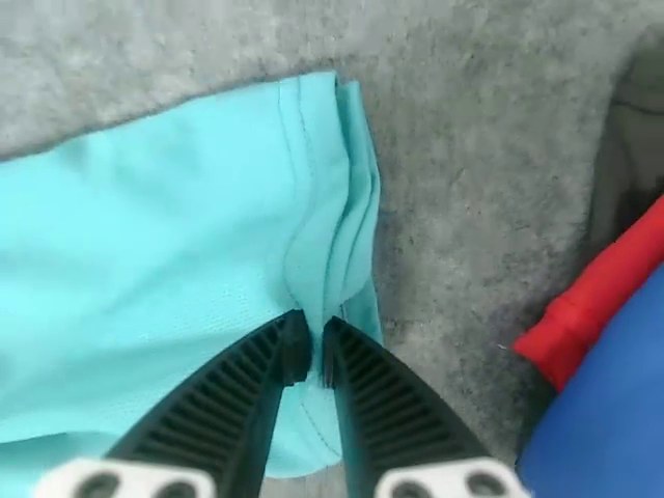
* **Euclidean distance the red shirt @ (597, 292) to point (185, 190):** 0.138m
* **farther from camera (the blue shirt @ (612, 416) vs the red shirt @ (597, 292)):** the red shirt
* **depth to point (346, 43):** 0.159m
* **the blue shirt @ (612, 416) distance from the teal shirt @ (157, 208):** 0.150m
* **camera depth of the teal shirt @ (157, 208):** 0.151m
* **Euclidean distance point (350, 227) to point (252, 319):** 0.043m
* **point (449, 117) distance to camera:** 0.164m
